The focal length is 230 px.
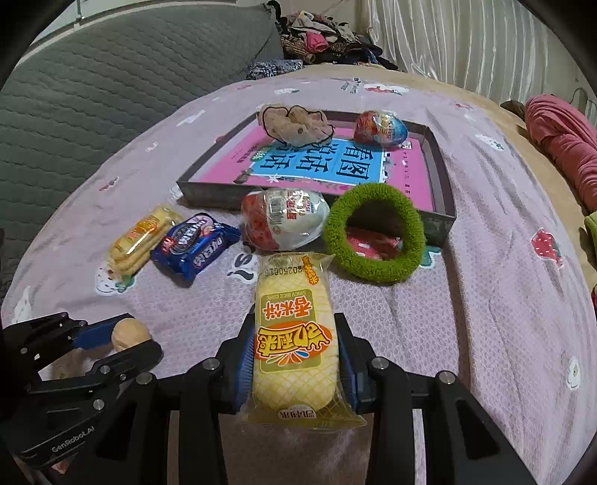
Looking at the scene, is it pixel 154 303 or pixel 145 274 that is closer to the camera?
pixel 154 303

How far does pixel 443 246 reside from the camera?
0.182m

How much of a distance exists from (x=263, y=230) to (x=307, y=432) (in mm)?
144

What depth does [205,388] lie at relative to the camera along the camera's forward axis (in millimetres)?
64

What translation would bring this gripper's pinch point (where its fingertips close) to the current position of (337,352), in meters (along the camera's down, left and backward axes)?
(0.003, -0.017, 0.036)

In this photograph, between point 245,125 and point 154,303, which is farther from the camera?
point 245,125

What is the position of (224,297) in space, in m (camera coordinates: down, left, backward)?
(0.028, 0.055, -0.170)

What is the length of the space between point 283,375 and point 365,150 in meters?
0.305

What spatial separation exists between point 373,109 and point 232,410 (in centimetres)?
50.7

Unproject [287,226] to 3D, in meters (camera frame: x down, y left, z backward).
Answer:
(-0.026, 0.007, -0.171)

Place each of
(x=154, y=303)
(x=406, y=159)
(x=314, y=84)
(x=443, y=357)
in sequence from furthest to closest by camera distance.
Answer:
(x=314, y=84) > (x=406, y=159) > (x=154, y=303) > (x=443, y=357)

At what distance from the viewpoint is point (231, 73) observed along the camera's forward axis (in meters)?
0.821

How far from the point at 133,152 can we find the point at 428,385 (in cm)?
64.3

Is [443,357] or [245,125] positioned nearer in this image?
[443,357]

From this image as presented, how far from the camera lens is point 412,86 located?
24.63 inches

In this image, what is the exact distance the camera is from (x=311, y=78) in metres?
0.636

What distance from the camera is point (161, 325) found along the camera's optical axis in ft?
0.515

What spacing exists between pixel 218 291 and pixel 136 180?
314mm

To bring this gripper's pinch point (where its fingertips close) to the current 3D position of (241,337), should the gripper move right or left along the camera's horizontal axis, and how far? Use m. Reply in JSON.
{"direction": "left", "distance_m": 0.026}

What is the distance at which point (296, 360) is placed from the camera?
0.092 m

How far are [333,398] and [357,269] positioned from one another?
96mm

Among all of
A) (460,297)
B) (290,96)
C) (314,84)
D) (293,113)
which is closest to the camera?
(460,297)

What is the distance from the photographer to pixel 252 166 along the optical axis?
28.9 cm

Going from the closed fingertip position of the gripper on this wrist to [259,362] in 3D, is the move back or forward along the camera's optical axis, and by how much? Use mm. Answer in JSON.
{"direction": "back", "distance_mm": 35}

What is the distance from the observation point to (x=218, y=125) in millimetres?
409

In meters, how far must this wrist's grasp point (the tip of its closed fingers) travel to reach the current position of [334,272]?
0.059

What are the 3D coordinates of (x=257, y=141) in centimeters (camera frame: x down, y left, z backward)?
(-19.6, 6.4, -33.7)
